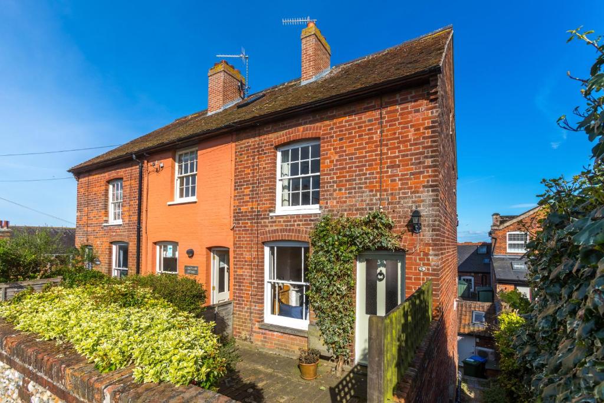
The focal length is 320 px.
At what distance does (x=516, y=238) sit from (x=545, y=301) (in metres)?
28.3

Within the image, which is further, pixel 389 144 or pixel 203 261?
pixel 203 261

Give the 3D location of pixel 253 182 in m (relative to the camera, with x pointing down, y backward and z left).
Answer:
(-0.53, -8.87, 1.35)

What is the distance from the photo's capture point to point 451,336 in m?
9.25

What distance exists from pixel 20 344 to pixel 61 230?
3655cm

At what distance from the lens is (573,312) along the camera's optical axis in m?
2.06

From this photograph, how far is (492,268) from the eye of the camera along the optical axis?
2727cm

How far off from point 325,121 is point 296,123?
33.9 inches

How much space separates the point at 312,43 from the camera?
10.8 meters

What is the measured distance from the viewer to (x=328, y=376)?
6777 millimetres

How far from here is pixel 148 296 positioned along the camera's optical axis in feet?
18.3

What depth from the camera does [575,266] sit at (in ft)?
5.66

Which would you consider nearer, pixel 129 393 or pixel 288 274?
pixel 129 393

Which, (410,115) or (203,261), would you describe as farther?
(203,261)

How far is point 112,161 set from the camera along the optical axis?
1294 cm

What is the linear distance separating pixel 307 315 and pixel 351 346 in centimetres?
140

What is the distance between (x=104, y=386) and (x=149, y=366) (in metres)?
0.35

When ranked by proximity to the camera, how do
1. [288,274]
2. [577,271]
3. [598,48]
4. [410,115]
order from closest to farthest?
1. [598,48]
2. [577,271]
3. [410,115]
4. [288,274]

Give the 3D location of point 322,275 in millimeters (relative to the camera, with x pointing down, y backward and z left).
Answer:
(1696, -7188, -478)

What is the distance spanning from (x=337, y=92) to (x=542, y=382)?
645cm

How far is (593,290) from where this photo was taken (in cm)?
155

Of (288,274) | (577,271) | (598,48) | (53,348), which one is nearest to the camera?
(598,48)

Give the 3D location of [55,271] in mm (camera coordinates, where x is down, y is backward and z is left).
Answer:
(2233, -10023, 7854)
